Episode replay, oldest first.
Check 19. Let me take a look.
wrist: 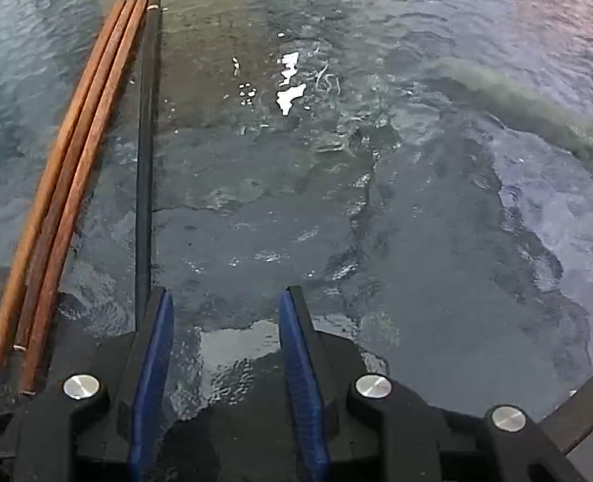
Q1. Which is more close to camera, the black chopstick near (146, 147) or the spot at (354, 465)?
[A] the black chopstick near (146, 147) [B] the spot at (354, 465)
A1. B

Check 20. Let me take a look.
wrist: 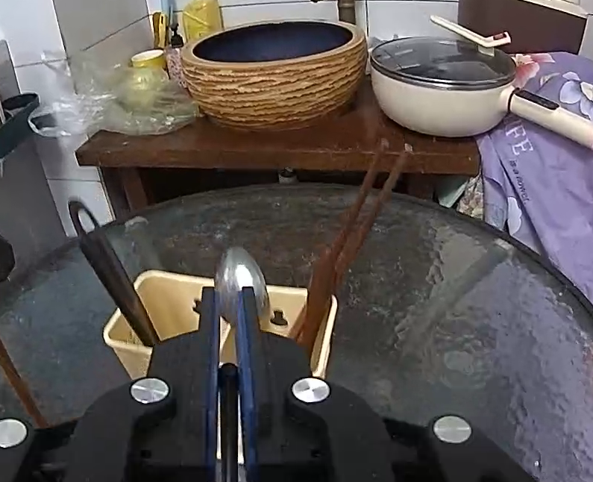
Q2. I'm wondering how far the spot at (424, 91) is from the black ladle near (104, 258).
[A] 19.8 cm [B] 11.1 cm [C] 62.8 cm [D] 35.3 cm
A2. C

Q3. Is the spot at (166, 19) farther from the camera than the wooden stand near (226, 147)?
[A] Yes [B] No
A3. A

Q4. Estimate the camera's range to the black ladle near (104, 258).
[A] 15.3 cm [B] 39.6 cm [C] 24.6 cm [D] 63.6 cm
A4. C

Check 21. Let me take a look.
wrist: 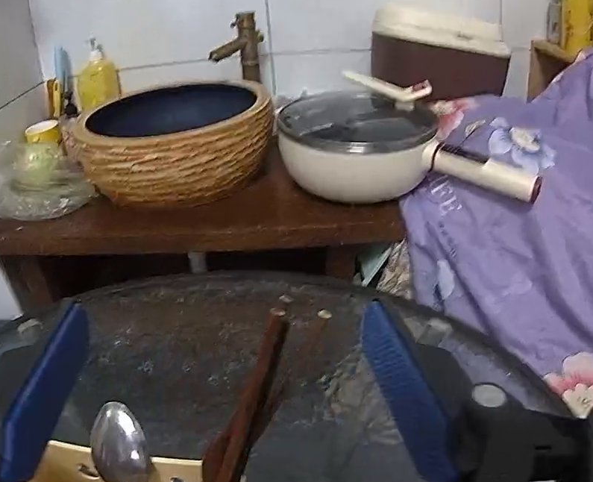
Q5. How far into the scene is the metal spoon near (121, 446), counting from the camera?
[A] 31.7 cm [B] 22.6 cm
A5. B

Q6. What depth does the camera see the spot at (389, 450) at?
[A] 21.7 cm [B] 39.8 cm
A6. B

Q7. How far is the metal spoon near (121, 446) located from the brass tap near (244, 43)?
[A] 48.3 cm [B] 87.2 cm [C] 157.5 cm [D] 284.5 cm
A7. B

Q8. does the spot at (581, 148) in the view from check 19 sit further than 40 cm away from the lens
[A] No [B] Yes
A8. A

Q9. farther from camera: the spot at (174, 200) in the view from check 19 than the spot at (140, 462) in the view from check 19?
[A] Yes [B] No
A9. A

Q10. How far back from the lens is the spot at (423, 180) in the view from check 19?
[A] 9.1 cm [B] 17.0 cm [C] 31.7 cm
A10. B

